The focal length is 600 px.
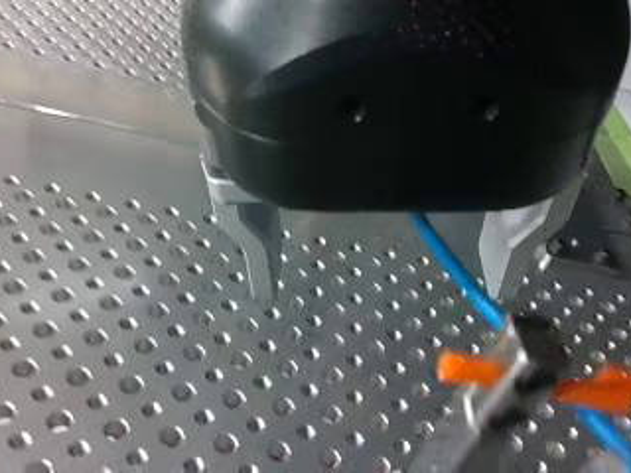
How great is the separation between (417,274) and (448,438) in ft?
0.819

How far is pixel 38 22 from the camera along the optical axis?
447mm

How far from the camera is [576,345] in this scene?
1.003ft

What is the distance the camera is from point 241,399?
24.2 cm

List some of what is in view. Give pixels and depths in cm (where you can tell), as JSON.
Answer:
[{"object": "blue cable", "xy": [458, 274]}, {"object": "orange-tabbed fork clip", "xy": [507, 371], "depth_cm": 6.2}]

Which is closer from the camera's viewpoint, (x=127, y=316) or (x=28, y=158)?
(x=127, y=316)

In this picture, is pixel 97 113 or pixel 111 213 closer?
pixel 111 213

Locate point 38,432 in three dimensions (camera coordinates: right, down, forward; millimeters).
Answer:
(-98, 70, 215)

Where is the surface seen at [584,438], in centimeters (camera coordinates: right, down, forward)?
(12.0, 9.0, 26.1)

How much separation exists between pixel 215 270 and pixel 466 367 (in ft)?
0.776

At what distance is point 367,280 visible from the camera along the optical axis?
31.0 cm

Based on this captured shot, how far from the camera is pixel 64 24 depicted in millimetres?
454

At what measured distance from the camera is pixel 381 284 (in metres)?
0.310

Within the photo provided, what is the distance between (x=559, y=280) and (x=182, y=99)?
267mm

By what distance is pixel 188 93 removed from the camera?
1.363 feet

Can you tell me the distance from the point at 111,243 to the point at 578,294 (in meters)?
0.254

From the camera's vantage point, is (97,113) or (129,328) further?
(97,113)

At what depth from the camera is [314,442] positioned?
0.763 ft
